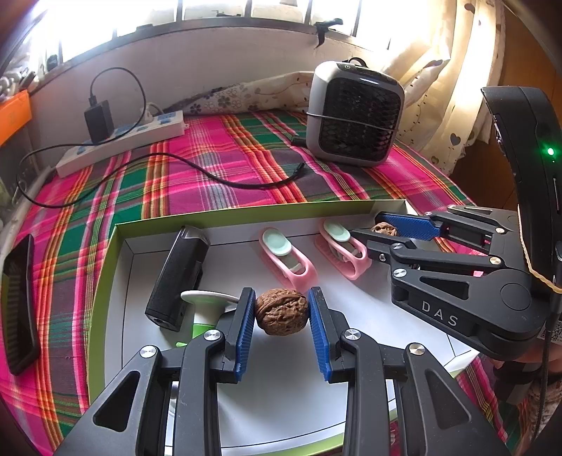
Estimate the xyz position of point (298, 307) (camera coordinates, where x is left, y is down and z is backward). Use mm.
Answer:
(-9, 36, -111)

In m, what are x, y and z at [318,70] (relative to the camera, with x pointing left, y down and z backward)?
(-0.043, -0.191, -0.189)

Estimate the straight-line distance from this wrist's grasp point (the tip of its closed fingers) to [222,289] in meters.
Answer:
0.039

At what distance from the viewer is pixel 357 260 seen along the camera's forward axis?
140 mm

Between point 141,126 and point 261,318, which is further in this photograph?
point 141,126

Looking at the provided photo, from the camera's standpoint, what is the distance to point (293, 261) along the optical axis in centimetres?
13.7

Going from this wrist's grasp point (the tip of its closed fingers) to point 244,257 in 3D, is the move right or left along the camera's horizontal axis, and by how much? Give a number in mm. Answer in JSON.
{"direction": "left", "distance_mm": 26}

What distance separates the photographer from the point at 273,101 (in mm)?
364

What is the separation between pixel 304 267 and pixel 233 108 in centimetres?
36.6

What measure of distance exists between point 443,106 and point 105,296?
33.09 inches

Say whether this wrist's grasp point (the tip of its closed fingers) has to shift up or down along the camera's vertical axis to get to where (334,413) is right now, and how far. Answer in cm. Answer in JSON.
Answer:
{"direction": "down", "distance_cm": 6.6}

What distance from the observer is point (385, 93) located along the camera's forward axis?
7.31 inches

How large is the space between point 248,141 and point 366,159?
164mm

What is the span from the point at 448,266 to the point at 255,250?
0.129 meters

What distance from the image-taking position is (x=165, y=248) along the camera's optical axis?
0.487 feet

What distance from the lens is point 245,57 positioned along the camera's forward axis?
0.328 metres

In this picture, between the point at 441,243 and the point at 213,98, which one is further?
the point at 213,98

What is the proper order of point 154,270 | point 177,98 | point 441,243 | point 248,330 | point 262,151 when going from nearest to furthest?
1. point 248,330
2. point 154,270
3. point 441,243
4. point 262,151
5. point 177,98

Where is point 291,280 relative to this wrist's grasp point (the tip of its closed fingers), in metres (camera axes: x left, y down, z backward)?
(-0.007, -0.010, 0.002)

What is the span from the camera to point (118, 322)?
104mm

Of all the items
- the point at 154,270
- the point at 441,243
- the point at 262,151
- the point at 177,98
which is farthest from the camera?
the point at 177,98

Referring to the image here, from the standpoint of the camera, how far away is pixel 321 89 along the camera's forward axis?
0.196 m

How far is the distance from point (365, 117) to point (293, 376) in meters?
0.264

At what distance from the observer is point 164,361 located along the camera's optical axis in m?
0.063

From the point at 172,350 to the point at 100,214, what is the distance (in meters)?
0.195

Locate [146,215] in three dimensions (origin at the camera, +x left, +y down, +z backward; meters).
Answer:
(0.125, -0.022, -0.174)

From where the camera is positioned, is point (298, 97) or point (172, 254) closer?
point (172, 254)
